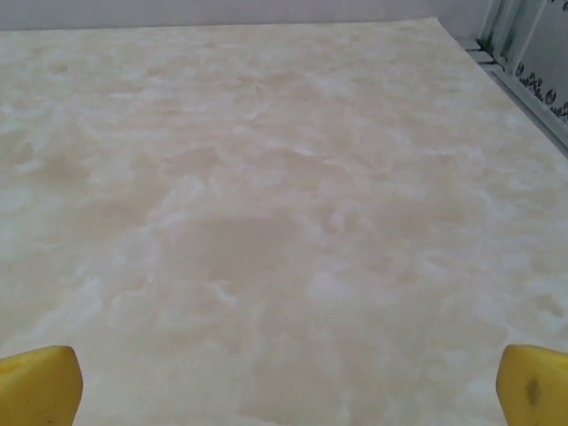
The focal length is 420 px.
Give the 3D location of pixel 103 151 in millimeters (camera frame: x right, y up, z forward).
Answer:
(-119, 41, 280)

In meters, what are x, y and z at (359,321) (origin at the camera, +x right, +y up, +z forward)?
(0.035, -0.050, 0.197)

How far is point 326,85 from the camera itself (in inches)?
13.72

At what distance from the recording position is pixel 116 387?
0.567ft

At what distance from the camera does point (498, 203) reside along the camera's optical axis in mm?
255

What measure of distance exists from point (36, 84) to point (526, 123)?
0.387 metres

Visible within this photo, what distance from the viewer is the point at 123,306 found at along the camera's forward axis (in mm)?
199

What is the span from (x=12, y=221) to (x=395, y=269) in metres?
0.211

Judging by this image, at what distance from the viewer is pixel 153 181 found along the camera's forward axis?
0.855ft

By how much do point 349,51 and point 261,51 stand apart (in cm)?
8.2

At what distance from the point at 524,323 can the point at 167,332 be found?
16.6 cm

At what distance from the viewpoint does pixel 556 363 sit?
79 mm

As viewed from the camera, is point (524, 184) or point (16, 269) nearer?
point (16, 269)

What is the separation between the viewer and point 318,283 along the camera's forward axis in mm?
211

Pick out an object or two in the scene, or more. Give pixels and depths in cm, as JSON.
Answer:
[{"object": "aluminium frame rail", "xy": [525, 0], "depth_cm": 42.0}]

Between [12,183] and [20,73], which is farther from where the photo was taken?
[20,73]

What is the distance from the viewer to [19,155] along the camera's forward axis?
0.275 m

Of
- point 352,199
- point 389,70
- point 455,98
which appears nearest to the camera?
point 352,199
